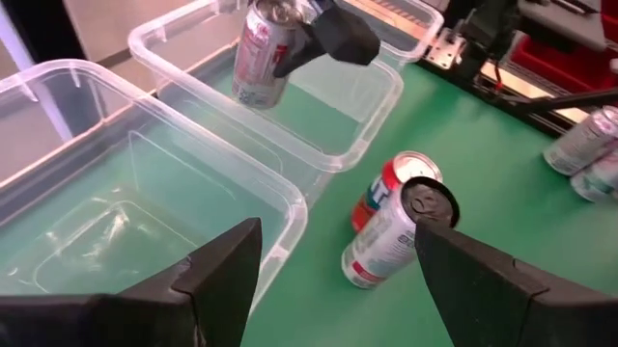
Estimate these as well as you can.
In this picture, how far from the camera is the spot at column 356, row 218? 39.1 centimeters
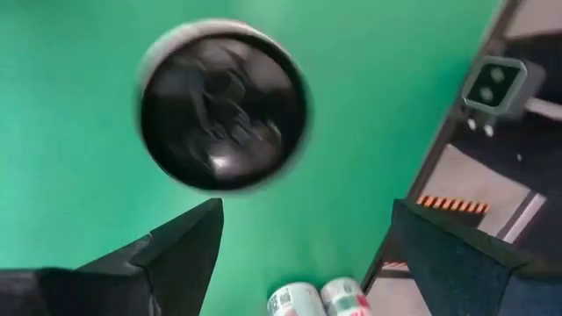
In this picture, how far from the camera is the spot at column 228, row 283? 32.3 centimeters
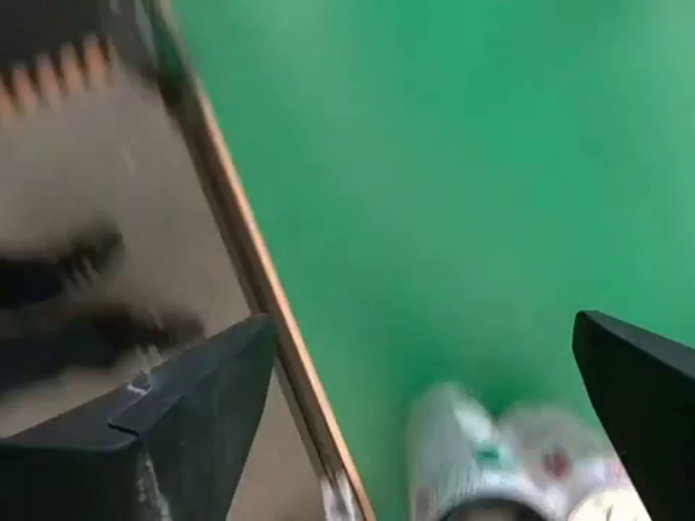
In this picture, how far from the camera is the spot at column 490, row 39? 32.3 centimeters
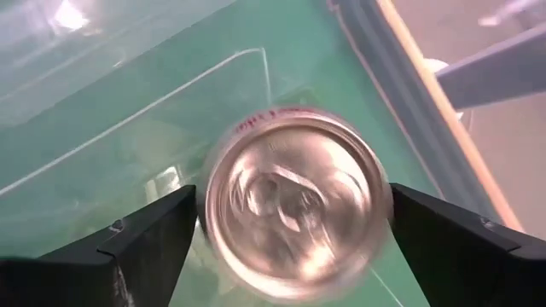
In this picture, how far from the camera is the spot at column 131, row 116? 20.5 centimeters
